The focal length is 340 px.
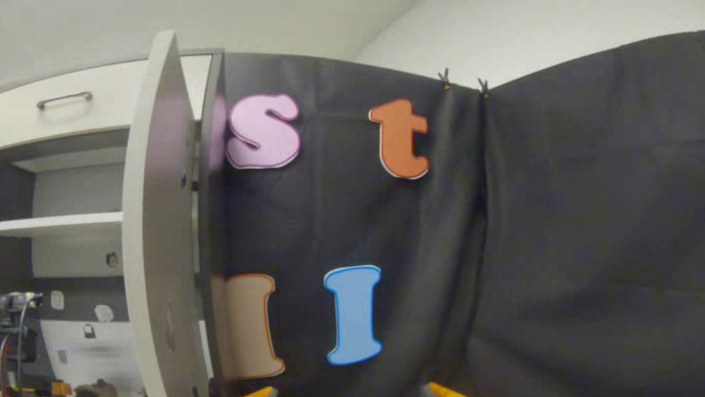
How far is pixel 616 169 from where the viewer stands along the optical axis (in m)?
0.59

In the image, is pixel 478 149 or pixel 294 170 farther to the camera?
pixel 478 149

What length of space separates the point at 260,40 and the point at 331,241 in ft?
7.78

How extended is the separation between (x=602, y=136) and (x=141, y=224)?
0.90 metres

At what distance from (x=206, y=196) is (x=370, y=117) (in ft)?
1.92

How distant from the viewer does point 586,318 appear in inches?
22.20

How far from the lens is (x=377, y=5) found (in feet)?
6.86

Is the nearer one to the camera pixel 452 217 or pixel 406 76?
pixel 452 217

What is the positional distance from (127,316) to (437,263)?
2.626 feet

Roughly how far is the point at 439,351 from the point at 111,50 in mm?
3001

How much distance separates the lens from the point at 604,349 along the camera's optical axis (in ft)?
1.63

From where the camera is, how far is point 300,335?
744 mm

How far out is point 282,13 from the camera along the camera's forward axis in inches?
81.84

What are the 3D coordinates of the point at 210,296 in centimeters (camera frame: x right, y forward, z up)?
(-19.3, 39.8, -14.4)

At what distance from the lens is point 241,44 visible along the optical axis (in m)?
2.38

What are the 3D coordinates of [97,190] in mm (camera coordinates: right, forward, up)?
(-590, 604, 53)

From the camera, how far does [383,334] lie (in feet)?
2.66

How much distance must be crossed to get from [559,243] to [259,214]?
28.66 inches

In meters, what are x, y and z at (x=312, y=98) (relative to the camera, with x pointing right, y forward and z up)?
(-0.107, 0.864, 0.313)

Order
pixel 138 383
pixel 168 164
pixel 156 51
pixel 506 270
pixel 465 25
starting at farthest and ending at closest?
pixel 465 25 → pixel 506 270 → pixel 138 383 → pixel 168 164 → pixel 156 51

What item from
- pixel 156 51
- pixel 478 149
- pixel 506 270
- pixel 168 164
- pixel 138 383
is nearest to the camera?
pixel 156 51

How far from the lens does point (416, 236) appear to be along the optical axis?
34.05 inches

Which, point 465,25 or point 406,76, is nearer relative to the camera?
point 406,76
